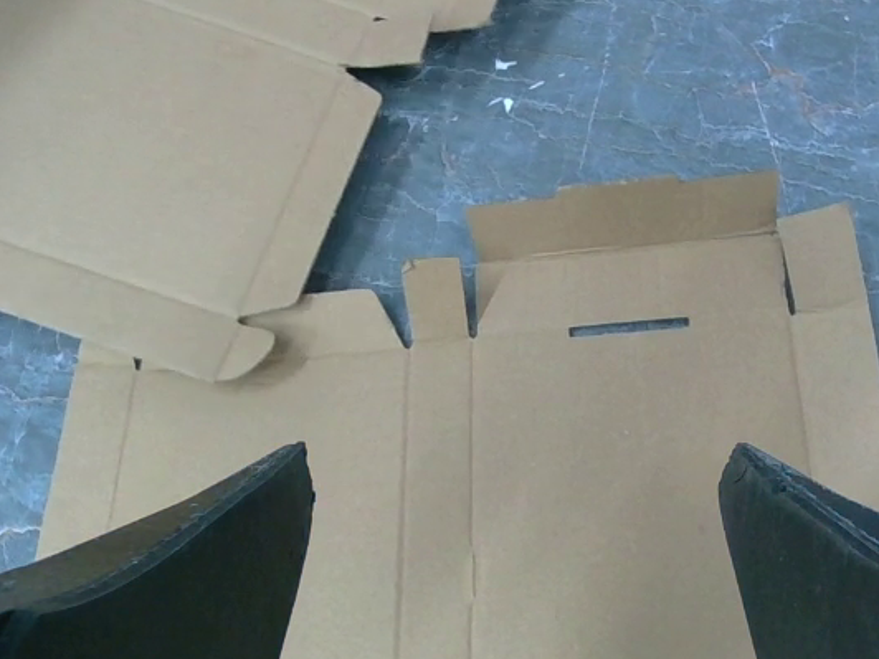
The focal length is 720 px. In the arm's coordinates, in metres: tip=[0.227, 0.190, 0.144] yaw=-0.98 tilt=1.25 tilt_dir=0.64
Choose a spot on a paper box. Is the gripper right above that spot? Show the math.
Paper box: at (517, 636)
Spot straight below the gripper: (566, 545)
Gap right in the picture: about -0.019 m
Gap up in the picture: about -0.033 m
Picture right, in the arm's axes = (cos(yaw), sin(yaw)) = (cos(-0.98), sin(-0.98)) = (0.557, -0.830)
Picture up, in the arm's axes = (-sin(yaw), cos(yaw)) = (0.830, 0.557)
Move = gap right * picture right + gap up * picture up = -0.019 * (0.557, -0.830) + (-0.033) * (0.830, 0.557) = (-0.038, -0.003) m
Goal = tip + move = (0.227, 0.190) + (-0.038, -0.003) = (0.189, 0.187) m
Length of the move = sqrt((-0.038)^2 + (-0.003)^2) = 0.038 m
Lined up (within 0.02 m)? 0.038 >= 0.02, so no
